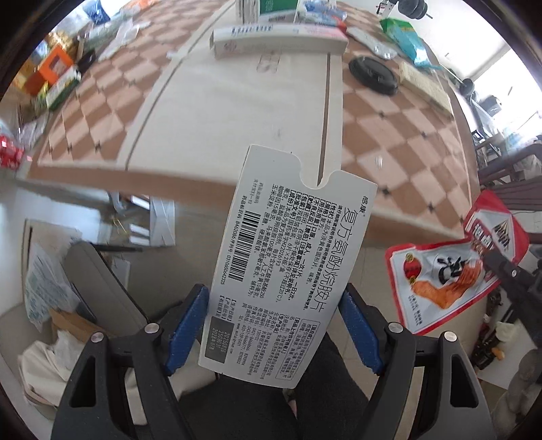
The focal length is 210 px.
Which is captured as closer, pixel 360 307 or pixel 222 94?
pixel 360 307

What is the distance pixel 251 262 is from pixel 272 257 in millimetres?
11

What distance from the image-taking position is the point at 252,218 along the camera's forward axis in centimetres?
10.2

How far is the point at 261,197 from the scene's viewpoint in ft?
0.332

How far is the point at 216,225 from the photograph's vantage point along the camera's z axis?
972 mm

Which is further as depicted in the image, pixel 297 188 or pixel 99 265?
pixel 99 265

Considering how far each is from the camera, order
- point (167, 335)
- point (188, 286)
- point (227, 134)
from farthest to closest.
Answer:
point (188, 286)
point (227, 134)
point (167, 335)

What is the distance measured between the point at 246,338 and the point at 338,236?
80 mm

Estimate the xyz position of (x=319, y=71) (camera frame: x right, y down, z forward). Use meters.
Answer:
(0.060, -0.215, 0.215)

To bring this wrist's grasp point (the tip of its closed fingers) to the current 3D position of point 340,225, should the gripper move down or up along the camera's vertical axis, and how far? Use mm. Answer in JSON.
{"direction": "up", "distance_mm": 37}

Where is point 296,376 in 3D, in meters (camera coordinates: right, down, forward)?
(0.015, 0.100, 0.116)

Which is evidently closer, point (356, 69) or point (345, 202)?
point (345, 202)

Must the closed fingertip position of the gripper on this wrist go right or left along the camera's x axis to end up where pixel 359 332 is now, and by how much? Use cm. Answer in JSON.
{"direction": "right", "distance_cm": 3.8}

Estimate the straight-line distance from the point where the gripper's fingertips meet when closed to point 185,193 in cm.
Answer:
14.9

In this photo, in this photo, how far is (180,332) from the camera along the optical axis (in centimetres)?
7.0

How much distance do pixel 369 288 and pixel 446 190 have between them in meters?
0.887

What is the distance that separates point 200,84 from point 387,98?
25.6 centimetres

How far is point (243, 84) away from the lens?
0.679ft

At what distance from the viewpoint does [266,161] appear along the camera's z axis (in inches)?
3.91

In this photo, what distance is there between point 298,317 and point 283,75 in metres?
0.267

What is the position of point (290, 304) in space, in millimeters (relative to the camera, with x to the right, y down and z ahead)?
(8, 40, 107)

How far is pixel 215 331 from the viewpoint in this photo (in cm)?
11.2

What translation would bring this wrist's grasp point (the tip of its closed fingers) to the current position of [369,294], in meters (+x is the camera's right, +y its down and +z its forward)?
(0.499, 0.303, 0.851)

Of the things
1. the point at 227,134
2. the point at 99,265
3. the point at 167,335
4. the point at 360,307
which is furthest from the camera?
the point at 99,265

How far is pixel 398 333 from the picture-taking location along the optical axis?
0.066 m

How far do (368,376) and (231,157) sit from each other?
1355 mm

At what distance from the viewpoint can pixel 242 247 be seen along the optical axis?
10.5 centimetres
